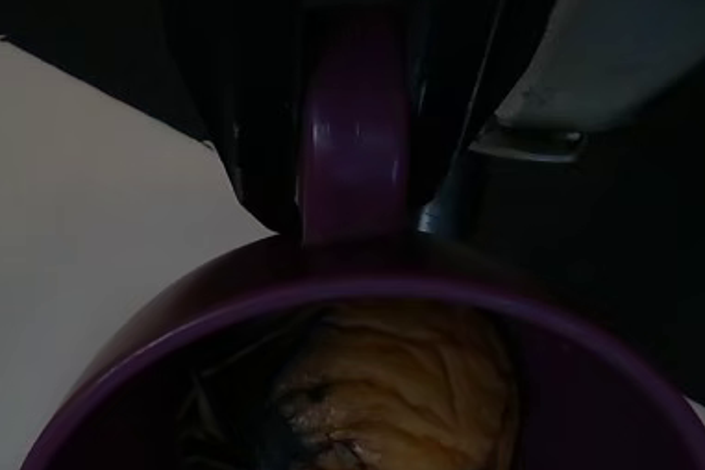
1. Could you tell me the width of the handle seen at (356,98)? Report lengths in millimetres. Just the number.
11
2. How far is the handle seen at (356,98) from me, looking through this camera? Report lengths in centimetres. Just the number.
7.6
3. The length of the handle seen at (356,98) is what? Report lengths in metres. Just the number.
0.024
